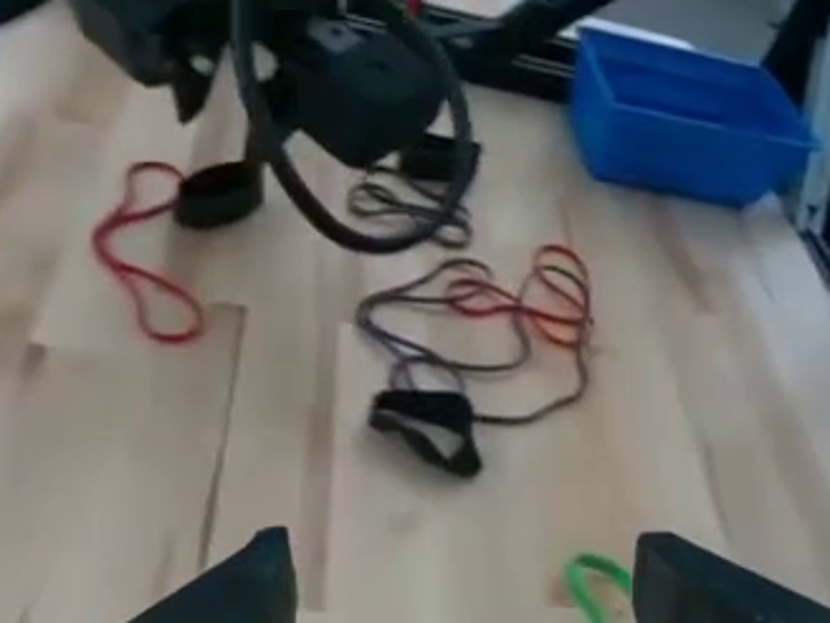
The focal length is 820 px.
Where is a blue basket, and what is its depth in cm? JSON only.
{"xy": [687, 122], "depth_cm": 51.0}
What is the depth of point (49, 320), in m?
0.354
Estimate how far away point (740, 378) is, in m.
0.444
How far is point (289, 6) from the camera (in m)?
0.324
